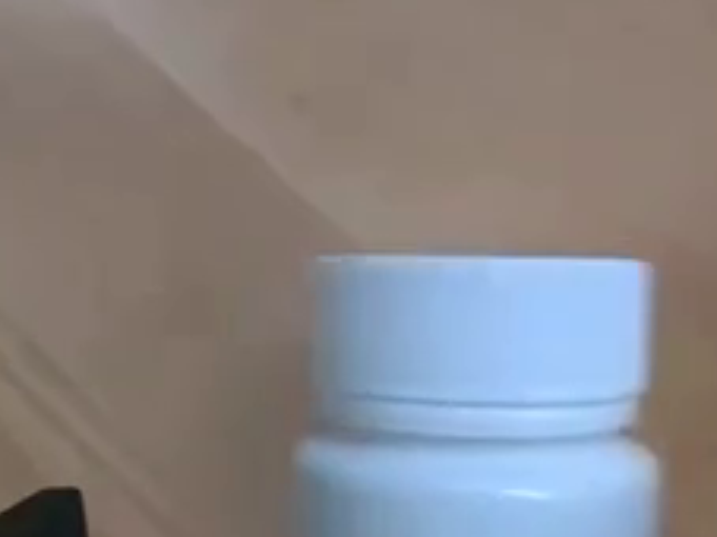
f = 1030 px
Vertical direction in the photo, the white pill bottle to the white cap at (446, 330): up.
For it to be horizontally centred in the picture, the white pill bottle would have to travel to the left.
